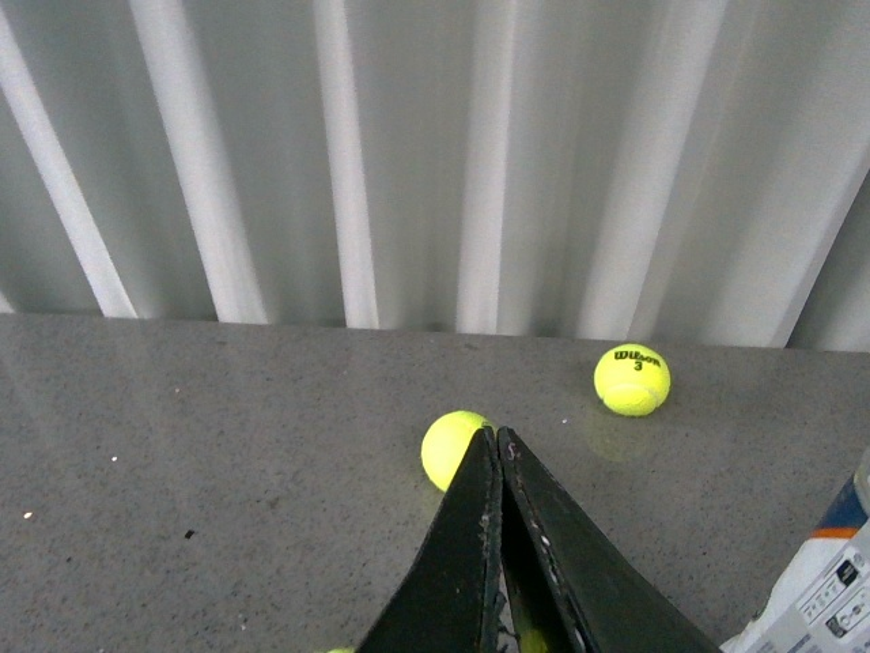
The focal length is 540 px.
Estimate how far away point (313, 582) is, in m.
0.376
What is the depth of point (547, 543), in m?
0.070
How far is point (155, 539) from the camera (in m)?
0.401
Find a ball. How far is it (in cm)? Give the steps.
Position in the image: (632, 374)
Opposite edges: (594, 379), (669, 379)
Apparent size = 669 - 594 = 75 px
Physical size ≈ 6.7 cm
Distance from the camera = focal length · physical size / apparent size = 540 · 6.7 / 75 = 48.2 cm
